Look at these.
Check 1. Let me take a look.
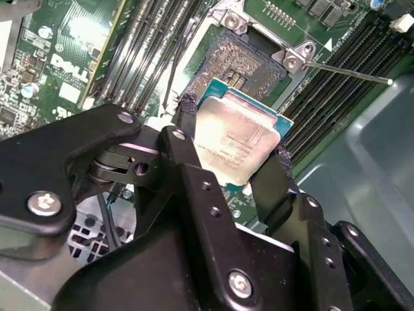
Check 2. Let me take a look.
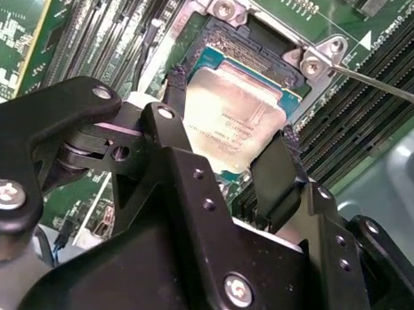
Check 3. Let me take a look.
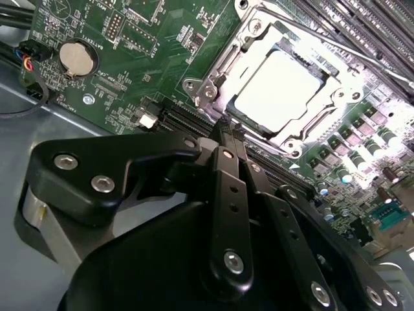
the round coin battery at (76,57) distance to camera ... 153 millimetres
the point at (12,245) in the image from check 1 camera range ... 56 millimetres
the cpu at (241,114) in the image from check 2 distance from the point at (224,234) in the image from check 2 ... 79 millimetres
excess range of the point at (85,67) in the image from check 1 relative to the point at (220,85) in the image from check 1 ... 68 millimetres
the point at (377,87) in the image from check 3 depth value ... 164 millimetres
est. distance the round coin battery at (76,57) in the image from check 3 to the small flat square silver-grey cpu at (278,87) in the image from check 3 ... 123 millimetres
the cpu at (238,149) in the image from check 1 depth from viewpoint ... 148 millimetres
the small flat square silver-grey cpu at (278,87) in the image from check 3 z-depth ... 158 millimetres
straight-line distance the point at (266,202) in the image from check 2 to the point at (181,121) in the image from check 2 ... 50 millimetres
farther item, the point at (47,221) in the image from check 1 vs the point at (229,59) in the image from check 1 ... The point at (229,59) in the image from check 1
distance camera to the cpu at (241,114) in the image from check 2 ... 144 millimetres
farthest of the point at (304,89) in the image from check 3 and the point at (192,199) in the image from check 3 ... The point at (304,89) in the image from check 3
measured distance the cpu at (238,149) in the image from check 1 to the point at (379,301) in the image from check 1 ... 84 millimetres
